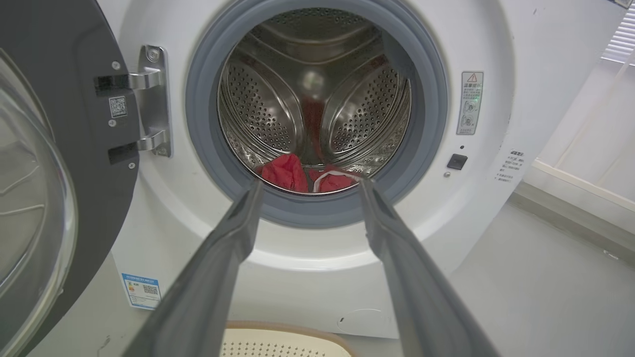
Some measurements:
What distance separates the spot at 522,36 from the camera? In cm, please. Answer in a sentence. Seen from the camera, the spot at 522,36 lies at a depth of 25.7 centimetres.
If I'm looking through this camera, how far away is the spot at 205,261? In cm, please. Answer in a sentence. The spot at 205,261 appears at a camera distance of 7.1 centimetres.
Give me the range from the camera to the spot at 277,166. In cm, please. Tell me briefly. The spot at 277,166 is at a depth of 55.3 centimetres.
From the camera's point of view, which is nearer: the spot at 581,109 or the spot at 440,217? Answer in a sentence. Between the spot at 581,109 and the spot at 440,217, the one more in the foreground is the spot at 440,217.
